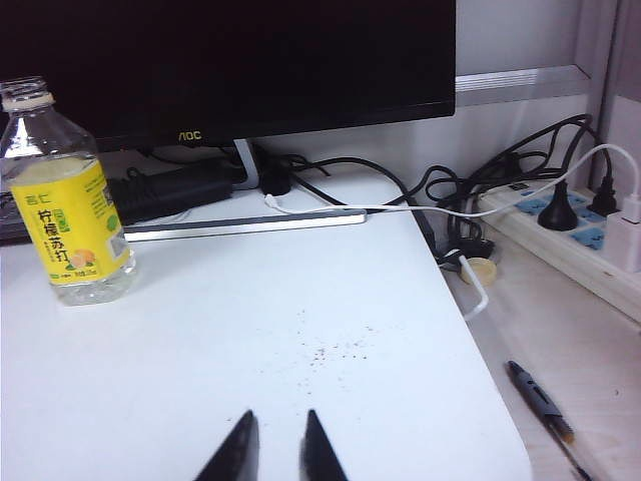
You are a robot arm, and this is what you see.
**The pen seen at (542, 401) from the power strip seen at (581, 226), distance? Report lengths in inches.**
8.5 in

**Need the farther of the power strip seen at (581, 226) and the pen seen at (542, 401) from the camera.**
The power strip

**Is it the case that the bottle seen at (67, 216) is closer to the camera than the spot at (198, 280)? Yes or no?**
Yes

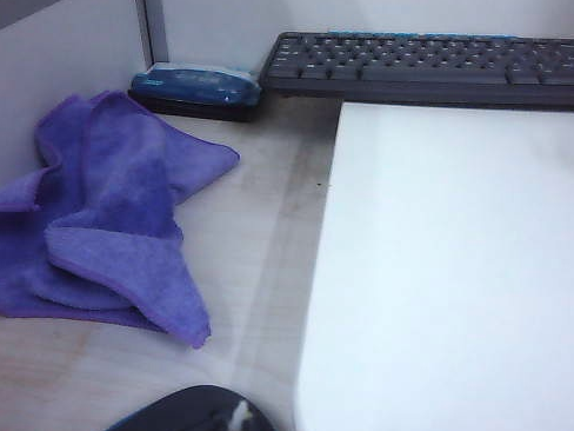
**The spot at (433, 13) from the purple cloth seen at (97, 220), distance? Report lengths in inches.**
14.7 in

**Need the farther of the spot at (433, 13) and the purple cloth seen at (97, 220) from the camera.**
The spot at (433, 13)

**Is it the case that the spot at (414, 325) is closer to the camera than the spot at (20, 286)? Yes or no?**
Yes

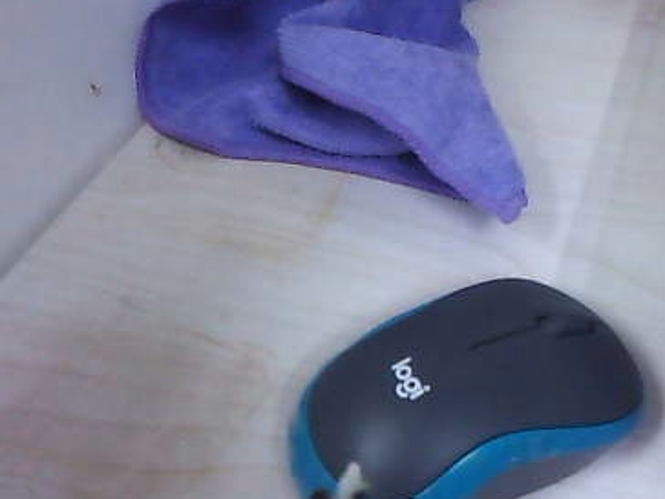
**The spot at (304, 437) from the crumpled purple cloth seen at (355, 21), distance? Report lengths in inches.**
6.8 in

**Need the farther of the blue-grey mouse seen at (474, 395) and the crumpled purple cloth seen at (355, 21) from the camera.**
The crumpled purple cloth

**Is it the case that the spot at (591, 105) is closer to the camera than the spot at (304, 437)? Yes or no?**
No

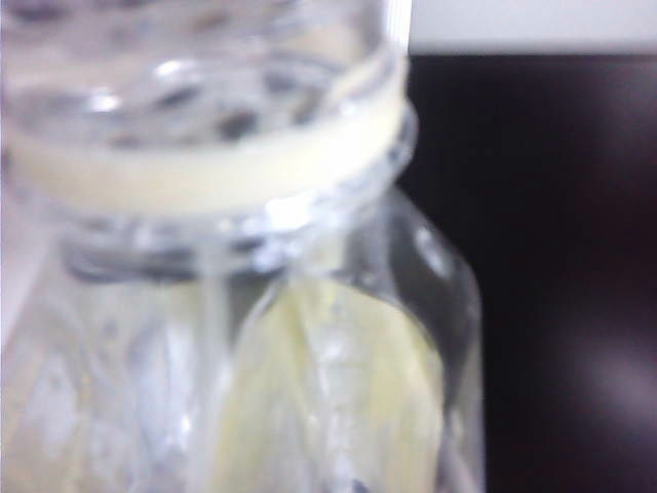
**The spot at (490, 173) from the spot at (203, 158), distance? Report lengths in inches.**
5.6 in

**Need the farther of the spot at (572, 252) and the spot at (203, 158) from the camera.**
The spot at (203, 158)

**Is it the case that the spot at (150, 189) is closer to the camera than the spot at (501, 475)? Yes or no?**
No

